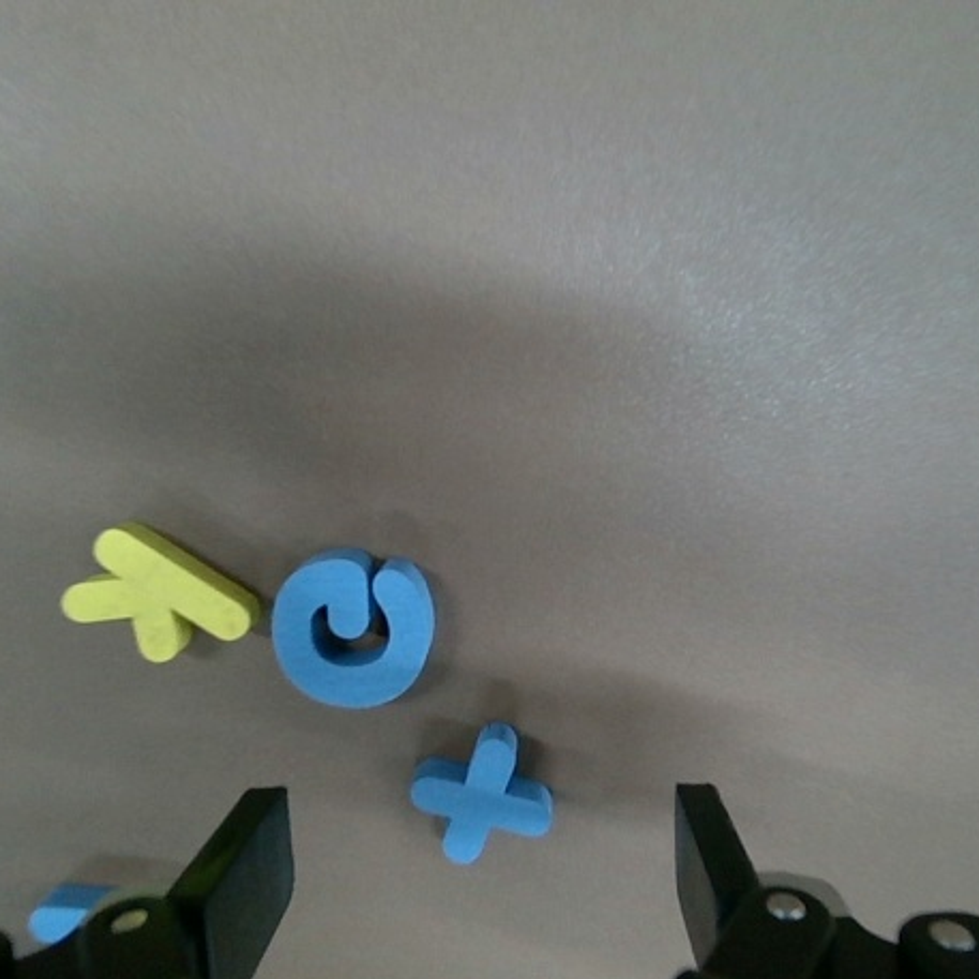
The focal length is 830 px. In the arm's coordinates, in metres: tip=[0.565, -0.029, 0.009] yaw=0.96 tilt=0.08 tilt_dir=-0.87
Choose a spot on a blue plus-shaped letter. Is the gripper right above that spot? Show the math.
Blue plus-shaped letter: at (480, 791)
Spot straight below the gripper: (484, 799)
Offset right in the picture: about 0.000 m
Offset up in the picture: about 0.002 m
Picture right, in the arm's axes = (cos(yaw), sin(yaw)) = (cos(0.96), sin(0.96)) = (0.574, 0.819)
Picture up, in the arm's axes = (-sin(yaw), cos(yaw)) = (-0.819, 0.574)
Move = offset right * picture right + offset up * picture up = 0.000 * (0.574, 0.819) + 0.002 * (-0.819, 0.574) = (-0.002, 0.001) m
Goal = tip + move = (0.565, -0.029) + (-0.002, 0.001) = (0.563, -0.028) m
Distance to move = sqrt((-0.002)^2 + 0.001^2) = 0.002 m
Lined up (within 0.02 m)? 0.002 < 0.02, so yes
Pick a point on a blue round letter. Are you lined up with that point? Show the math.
Blue round letter: at (350, 626)
Spot straight below the gripper: (484, 799)
Offset right in the picture: about -0.026 m
Offset up in the picture: about 0.038 m
Picture right, in the arm's axes = (cos(yaw), sin(yaw)) = (cos(0.96), sin(0.96)) = (0.574, 0.819)
Picture up, in the arm's axes = (-sin(yaw), cos(yaw)) = (-0.819, 0.574)
Move = offset right * picture right + offset up * picture up = -0.026 * (0.574, 0.819) + 0.038 * (-0.819, 0.574) = (-0.046, 0.001) m
Goal = tip + move = (0.565, -0.029) + (-0.046, 0.001) = (0.519, -0.028) m
Distance to move = sqrt((-0.046)^2 + 0.001^2) = 0.046 m
Lined up (within 0.02 m)? 0.046 >= 0.02, so no
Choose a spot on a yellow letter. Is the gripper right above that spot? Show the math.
Yellow letter: at (159, 596)
Spot straight below the gripper: (484, 799)
Offset right in the picture: about -0.062 m
Offset up in the picture: about 0.045 m
Picture right, in the arm's axes = (cos(yaw), sin(yaw)) = (cos(0.96), sin(0.96)) = (0.574, 0.819)
Picture up, in the arm's axes = (-sin(yaw), cos(yaw)) = (-0.819, 0.574)
Move = offset right * picture right + offset up * picture up = -0.062 * (0.574, 0.819) + 0.045 * (-0.819, 0.574) = (-0.072, -0.025) m
Goal = tip + move = (0.565, -0.029) + (-0.072, -0.025) = (0.493, -0.054) m
Distance to move = sqrt((-0.072)^2 + (-0.025)^2) = 0.076 m
Lined up (within 0.02 m)? 0.076 >= 0.02, so no
